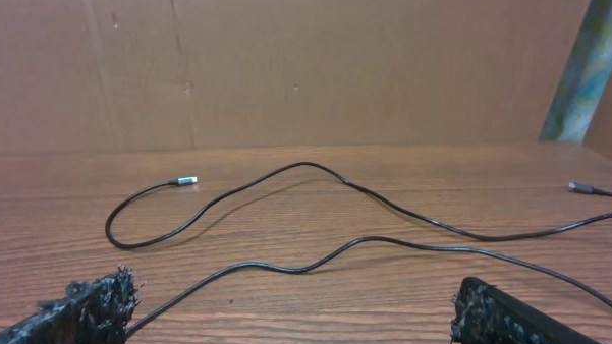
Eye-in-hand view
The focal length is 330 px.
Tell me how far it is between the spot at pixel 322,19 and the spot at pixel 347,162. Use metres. 0.237m.
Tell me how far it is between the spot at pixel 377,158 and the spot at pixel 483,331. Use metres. 0.511m.
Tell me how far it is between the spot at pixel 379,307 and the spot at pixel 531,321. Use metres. 0.255m.
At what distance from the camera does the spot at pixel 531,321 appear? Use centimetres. 6.9cm.
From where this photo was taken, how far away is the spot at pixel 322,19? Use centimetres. 53.2cm.
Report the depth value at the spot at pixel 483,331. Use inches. 3.3in.
